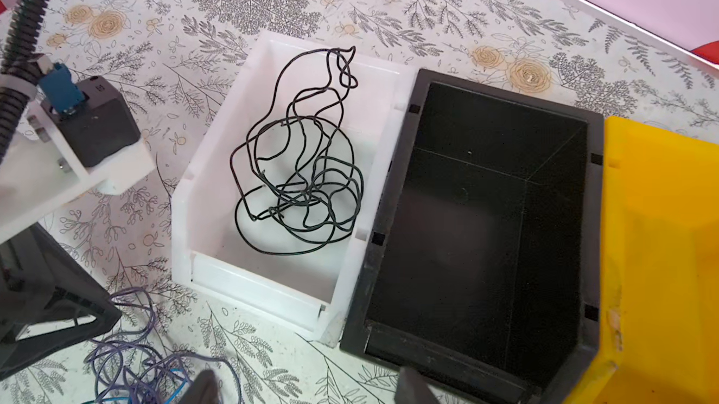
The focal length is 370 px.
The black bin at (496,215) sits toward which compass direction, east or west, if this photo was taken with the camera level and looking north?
east
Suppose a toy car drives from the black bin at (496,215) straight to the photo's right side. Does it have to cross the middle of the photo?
no
